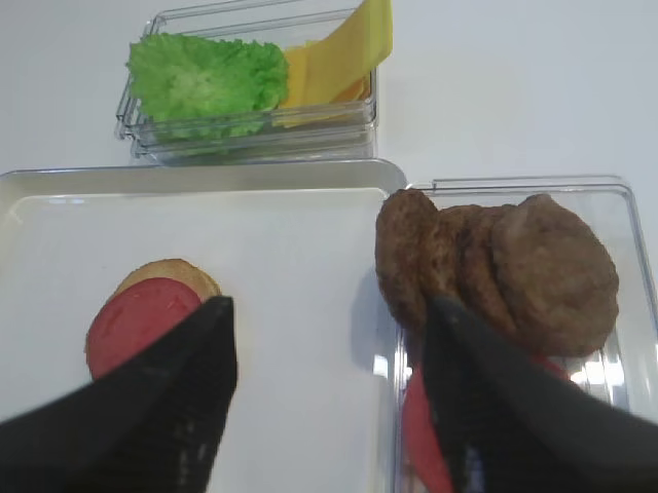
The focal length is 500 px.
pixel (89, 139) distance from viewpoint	471 mm
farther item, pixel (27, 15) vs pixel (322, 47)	Pixel (27, 15)
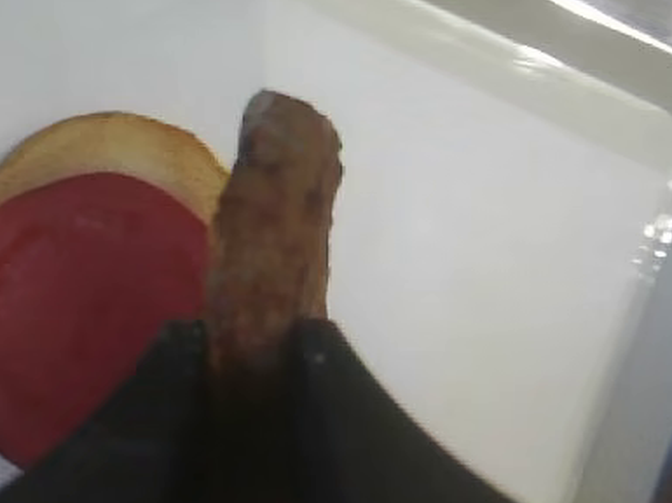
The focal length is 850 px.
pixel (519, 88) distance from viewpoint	278 mm
